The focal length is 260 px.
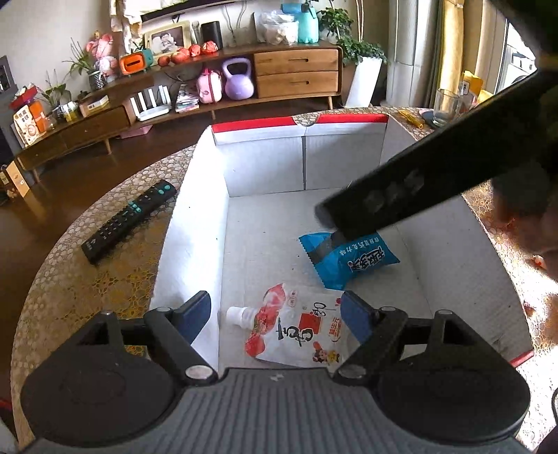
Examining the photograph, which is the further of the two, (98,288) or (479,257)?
(98,288)

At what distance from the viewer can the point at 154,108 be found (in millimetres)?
1397

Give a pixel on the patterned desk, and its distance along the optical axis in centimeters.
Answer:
(87, 279), 25.7 centimeters

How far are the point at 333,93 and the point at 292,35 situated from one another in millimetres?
434

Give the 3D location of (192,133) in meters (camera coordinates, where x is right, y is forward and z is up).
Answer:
(-0.504, 1.440, 0.595)

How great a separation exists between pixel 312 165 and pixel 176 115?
1.397m

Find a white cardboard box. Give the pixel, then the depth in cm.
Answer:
(195, 223), 19.6 cm

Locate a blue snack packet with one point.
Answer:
(352, 258)

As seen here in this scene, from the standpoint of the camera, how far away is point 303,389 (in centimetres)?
5.3

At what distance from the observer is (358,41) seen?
1199 millimetres

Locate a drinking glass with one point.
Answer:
(445,106)

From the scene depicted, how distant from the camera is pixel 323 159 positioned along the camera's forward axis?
0.289m

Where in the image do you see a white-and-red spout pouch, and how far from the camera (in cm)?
(296, 324), 18.1 cm

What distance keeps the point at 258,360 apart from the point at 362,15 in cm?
175.9

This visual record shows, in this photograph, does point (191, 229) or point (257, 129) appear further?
point (257, 129)

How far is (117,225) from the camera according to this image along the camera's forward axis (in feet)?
0.957

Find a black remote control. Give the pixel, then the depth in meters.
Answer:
[129,221], 0.296 meters

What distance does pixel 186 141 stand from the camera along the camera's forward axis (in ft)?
4.528

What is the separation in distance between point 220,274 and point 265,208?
103mm

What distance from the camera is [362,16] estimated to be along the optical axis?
3.648 feet

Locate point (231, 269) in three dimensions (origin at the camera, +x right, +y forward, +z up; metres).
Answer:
(-0.044, 0.254, -0.036)

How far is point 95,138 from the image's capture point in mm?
1321

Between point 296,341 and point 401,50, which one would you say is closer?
point 296,341
